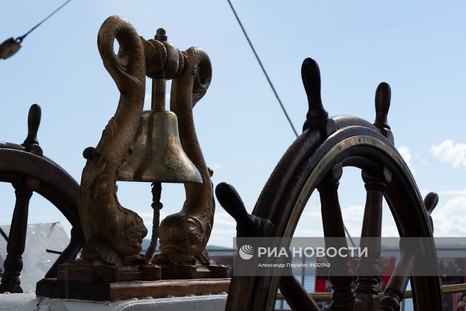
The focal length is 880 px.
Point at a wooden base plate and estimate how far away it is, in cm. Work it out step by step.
Pixel: (129, 288)
Edge pixels: (35, 291), (228, 286)
Span in the image = sqrt((228 - 35)^2 + (291 - 286)^2) = 193 px
True span: about 47.8 cm
Depth = focal length * true span / span in the image = 880 * 47.8 / 193 = 217.9 cm
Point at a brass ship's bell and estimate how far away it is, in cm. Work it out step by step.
Pixel: (159, 146)
Edge pixels: (155, 78), (160, 181)
Span in the image = sqrt((160 - 155)^2 + (181 - 78)^2) = 103 px
True span: about 28.1 cm
Depth = focal length * true span / span in the image = 880 * 28.1 / 103 = 240.1 cm
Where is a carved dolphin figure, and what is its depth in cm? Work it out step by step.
Pixel: (112, 152)
Edge pixels: (107, 262), (123, 19)
Span in the image = sqrt((123 - 107)^2 + (262 - 19)^2) = 244 px
True span: about 62.2 cm
Depth = focal length * true span / span in the image = 880 * 62.2 / 244 = 224.3 cm
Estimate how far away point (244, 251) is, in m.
1.61
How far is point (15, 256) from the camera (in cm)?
299.3
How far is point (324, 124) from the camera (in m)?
1.77
